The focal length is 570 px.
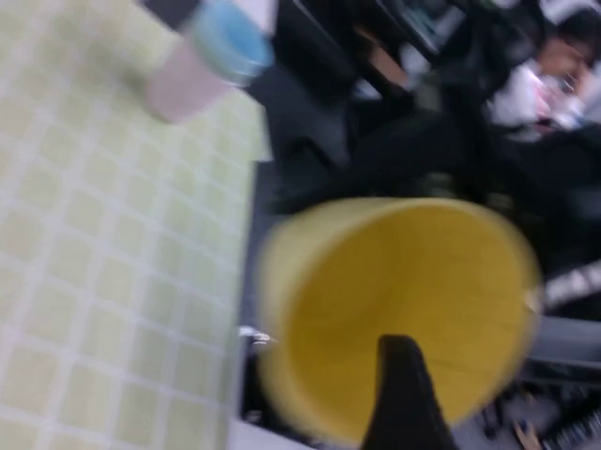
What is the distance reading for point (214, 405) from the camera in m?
0.406

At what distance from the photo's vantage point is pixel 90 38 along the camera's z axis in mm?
549

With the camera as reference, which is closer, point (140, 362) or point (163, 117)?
point (140, 362)

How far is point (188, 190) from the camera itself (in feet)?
1.734

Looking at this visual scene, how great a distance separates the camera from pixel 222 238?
0.521 meters

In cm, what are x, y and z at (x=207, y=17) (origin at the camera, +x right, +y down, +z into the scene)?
(-7.8, -17.4, 46.9)

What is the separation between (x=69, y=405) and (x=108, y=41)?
1.218 ft

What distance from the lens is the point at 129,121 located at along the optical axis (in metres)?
0.523

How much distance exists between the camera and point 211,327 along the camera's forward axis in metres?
0.449

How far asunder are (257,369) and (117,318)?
0.381 feet

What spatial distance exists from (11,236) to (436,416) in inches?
14.12

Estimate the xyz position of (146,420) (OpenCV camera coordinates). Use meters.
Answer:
(-0.099, 0.121, 0.365)

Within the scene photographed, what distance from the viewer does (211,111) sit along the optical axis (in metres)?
0.638

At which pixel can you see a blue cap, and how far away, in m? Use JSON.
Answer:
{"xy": [231, 39], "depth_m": 0.474}

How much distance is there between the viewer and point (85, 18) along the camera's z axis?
561mm

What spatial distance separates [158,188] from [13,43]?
163 mm

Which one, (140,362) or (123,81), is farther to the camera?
(123,81)
